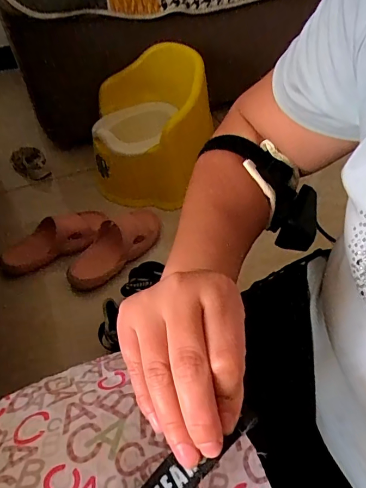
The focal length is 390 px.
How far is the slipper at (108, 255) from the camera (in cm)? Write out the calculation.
Opposite edges: (68, 282), (156, 214)
Real size parallel to the image plane ≈ 25.7 cm
Apparent size = sqrt((156 - 68)^2 + (282 - 214)^2) = 111 px
Depth = focal length * real size / apparent size = 390 * 25.7 / 111 = 90.3 cm
